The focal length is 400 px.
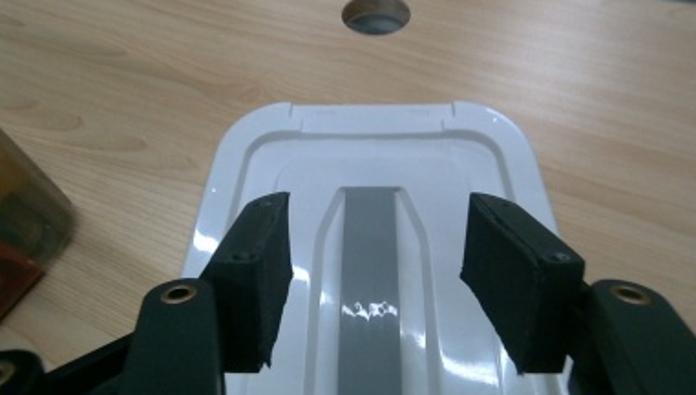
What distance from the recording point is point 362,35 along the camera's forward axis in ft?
0.903

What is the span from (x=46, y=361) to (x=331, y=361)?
0.127m

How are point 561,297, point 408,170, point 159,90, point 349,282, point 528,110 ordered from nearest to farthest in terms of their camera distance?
point 561,297, point 349,282, point 408,170, point 528,110, point 159,90

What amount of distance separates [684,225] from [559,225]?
0.059 meters

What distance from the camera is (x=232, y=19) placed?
0.291 meters

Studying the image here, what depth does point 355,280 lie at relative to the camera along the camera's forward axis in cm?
17.4

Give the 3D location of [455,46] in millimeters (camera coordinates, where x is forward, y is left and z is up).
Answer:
(266, -72, 101)

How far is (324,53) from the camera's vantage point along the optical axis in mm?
268

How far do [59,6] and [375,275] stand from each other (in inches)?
12.98

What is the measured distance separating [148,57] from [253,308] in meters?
0.262

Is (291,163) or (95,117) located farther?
(95,117)

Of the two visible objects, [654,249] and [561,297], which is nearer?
[561,297]

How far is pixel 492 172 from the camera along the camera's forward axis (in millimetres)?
207

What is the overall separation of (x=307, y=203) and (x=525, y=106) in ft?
0.469

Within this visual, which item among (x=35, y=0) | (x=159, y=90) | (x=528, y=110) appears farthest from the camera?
(x=35, y=0)

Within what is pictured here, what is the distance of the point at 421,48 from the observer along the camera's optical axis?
267 mm

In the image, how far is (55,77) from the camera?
26.7cm

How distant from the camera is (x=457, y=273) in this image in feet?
0.584

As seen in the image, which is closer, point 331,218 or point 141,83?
point 331,218

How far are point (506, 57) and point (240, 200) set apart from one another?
0.192 metres

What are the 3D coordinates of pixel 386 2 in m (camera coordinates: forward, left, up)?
(0.300, -0.029, 0.147)

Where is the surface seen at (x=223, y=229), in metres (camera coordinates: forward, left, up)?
(0.191, 0.060, -0.015)

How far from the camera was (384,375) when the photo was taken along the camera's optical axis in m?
0.154
